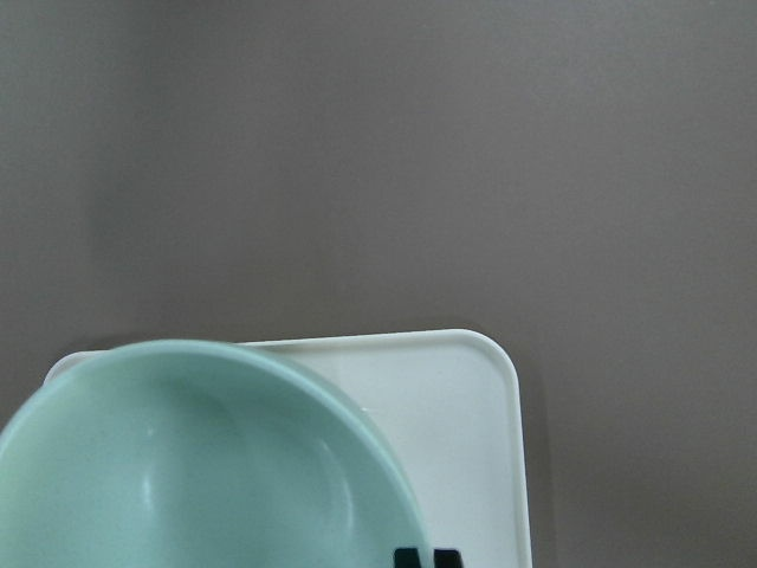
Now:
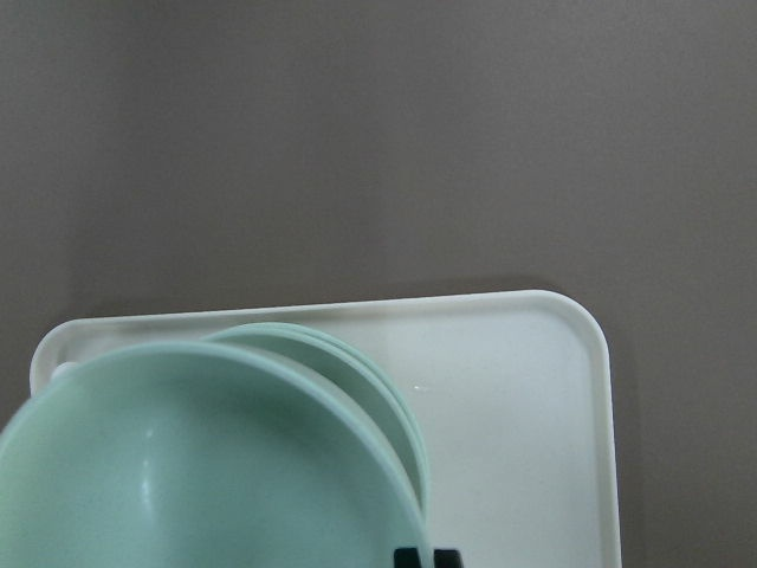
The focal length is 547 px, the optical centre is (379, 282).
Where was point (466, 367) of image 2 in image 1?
[404, 392]
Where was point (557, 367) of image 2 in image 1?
[478, 392]
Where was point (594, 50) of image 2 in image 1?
[507, 131]
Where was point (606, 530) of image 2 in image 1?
[519, 527]
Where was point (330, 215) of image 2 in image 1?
[292, 265]
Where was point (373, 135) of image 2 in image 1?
[327, 199]
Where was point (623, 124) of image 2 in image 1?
[531, 193]
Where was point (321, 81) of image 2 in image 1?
[283, 153]
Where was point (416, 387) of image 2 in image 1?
[364, 409]
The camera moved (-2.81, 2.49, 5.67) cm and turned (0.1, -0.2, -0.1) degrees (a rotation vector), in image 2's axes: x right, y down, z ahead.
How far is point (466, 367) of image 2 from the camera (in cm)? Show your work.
Same point in image 1: (404, 392)
Lens distortion: small
Corrected for the turn = (404, 392) rotated by (-0.1, 0.2, 0.1) degrees = (406, 393)
Shift in x = 406 - 466 = -60 px
Pixels from centre = 406 - 379 = 27 px
Depth = (focal length * move right - pixels from centre * move ahead) / shift = (547 * (-2.81) - 27 * 5.67) / (-60) = (-1537.07 - 153.09) / (-60) = -1690.16 / (-60) = 28.2 cm
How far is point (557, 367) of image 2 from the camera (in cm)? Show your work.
Same point in image 1: (478, 392)
Lens distortion: small
Corrected for the turn = (478, 392) rotated by (-0.1, 0.2, 0.1) degrees = (480, 393)
Shift in x = 480 - 557 = -77 px
Pixels from centre = 480 - 379 = 101 px
Depth = (focal length * move right - pixels from centre * move ahead) / shift = (547 * (-2.81) - 101 * 5.67) / (-77) = (-1537.07 - 572.67) / (-77) = -2109.74 / (-77) = 27.4 cm
